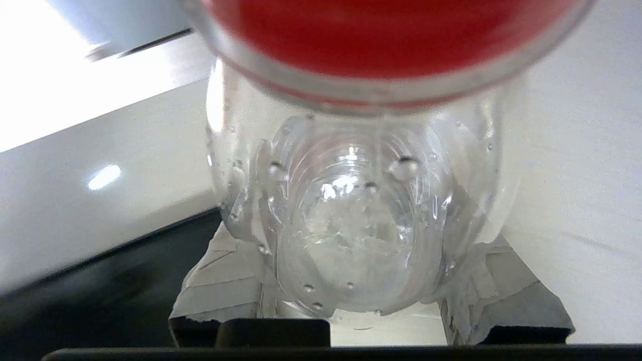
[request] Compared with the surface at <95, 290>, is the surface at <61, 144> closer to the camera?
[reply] Nope.
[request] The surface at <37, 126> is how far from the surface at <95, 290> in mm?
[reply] 254
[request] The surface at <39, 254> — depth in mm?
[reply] 390
